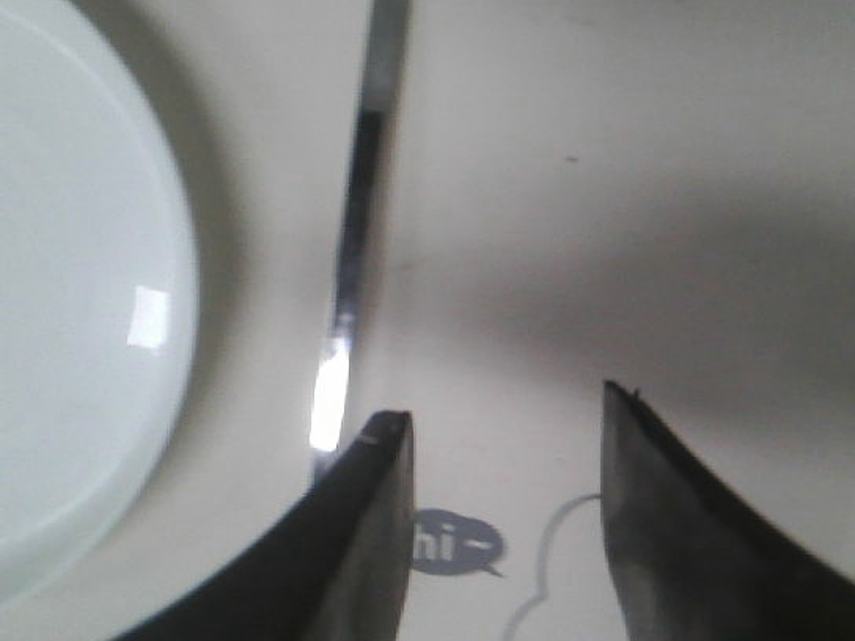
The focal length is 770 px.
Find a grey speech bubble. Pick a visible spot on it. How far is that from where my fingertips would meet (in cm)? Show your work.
Where the fingertips would meet: at (518, 465), depth ≈ 11.7 cm
Grey speech bubble: at (451, 545), depth ≈ 20.8 cm
Forward = object depth - fingertip depth = 20.8 - 11.7 = 9.1 cm
Right of the fingertips ≈ -1.5 cm
Down from the fingertips ≈ 4.6 cm
Distance = sqrt(forward^2 + right^2 + down^2) = sqrt(9.1^2 + (-1.5)^2 + 4.6^2) = 10.3 cm
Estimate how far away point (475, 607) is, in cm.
21.0
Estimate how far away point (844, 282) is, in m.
0.197
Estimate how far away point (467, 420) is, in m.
0.205
